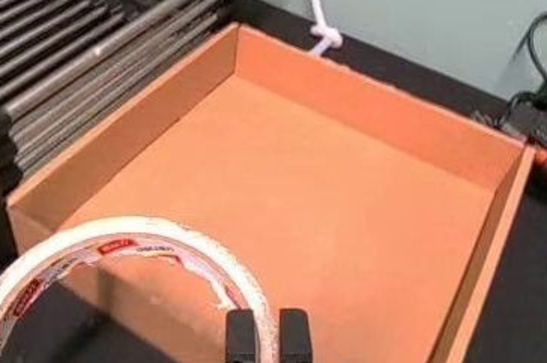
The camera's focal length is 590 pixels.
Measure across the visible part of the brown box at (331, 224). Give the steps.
Real size ~ 20.0 cm
Edges: (108, 120), (484, 296)
Apparent size = sqrt((484 - 108)**2 + (296 - 120)**2) = 415 px
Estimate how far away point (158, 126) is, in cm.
35.7
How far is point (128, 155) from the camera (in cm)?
33.9
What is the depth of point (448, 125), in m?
0.35
